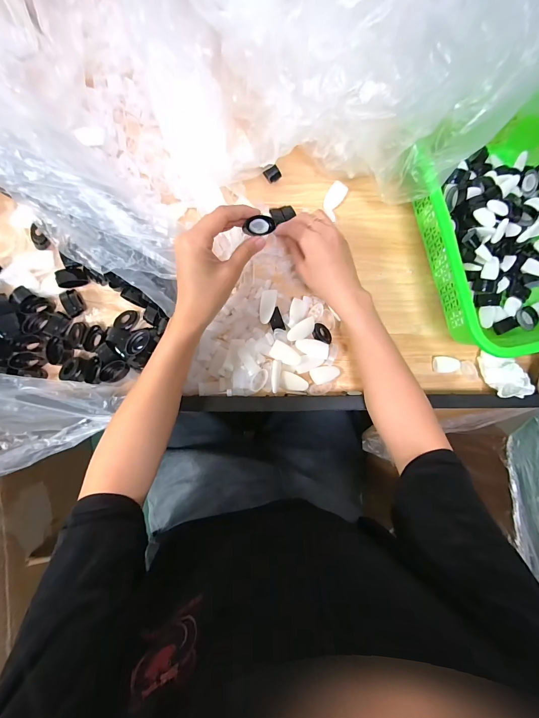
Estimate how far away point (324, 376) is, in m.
0.41
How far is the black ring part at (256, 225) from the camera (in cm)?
32.1
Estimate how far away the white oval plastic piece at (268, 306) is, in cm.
39.9
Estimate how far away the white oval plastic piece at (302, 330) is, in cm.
40.4
